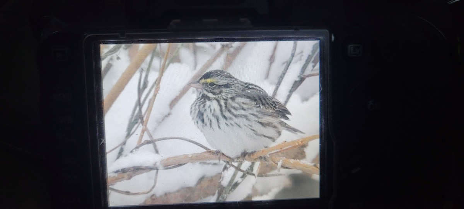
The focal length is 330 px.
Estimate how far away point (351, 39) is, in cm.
9.5
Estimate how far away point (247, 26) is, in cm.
9.4
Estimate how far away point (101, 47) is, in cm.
9.4
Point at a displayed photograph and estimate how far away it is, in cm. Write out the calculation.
Location: (211, 121)
Edges: (104, 125), (319, 117)
Size in pixels = √((319 − 104)² + (125 − 117)²) = 215 px
True size ≈ 6.3 cm
Depth = focal length × true size ÷ size in pixels = 330 × 6.3 ÷ 215 = 9.7 cm
